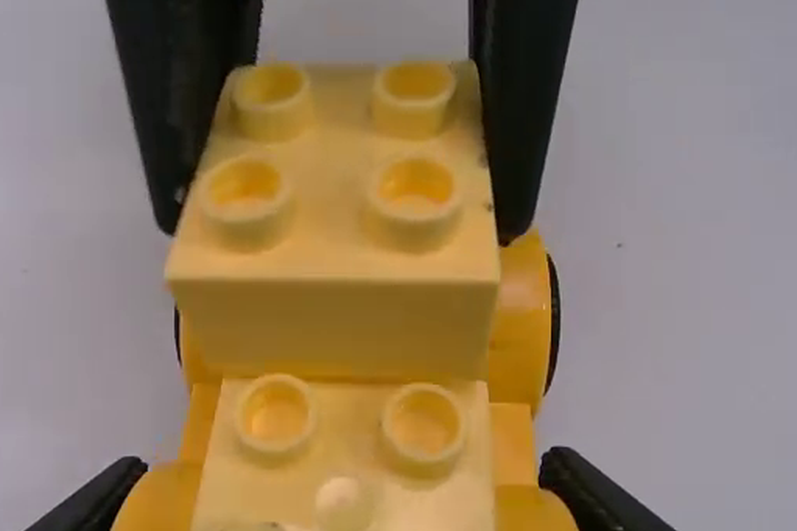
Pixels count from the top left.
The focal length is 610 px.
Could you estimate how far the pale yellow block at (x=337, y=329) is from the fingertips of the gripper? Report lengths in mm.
38 mm

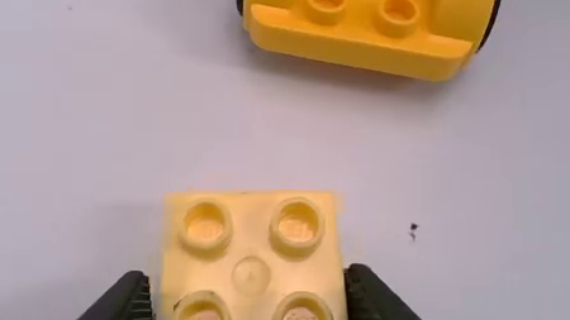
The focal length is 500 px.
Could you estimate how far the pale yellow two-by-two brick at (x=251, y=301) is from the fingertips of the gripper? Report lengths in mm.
12 mm

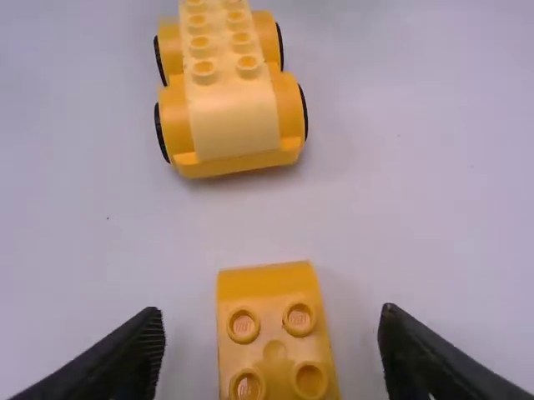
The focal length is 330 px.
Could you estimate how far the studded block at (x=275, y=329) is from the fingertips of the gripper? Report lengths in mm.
5 mm

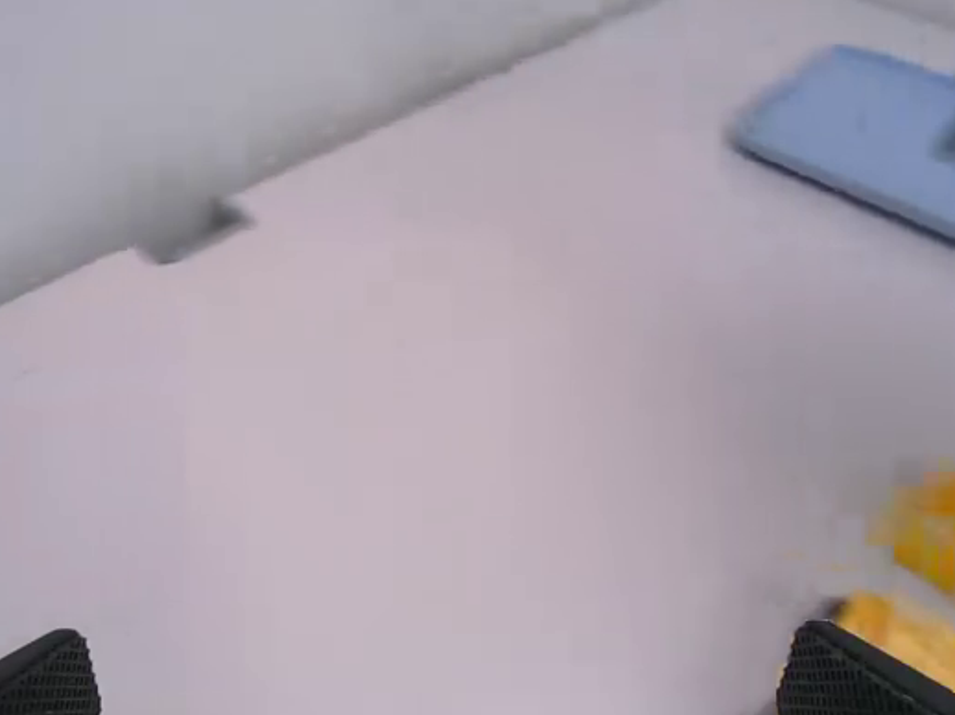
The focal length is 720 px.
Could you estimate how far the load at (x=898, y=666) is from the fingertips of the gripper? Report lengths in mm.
53 mm

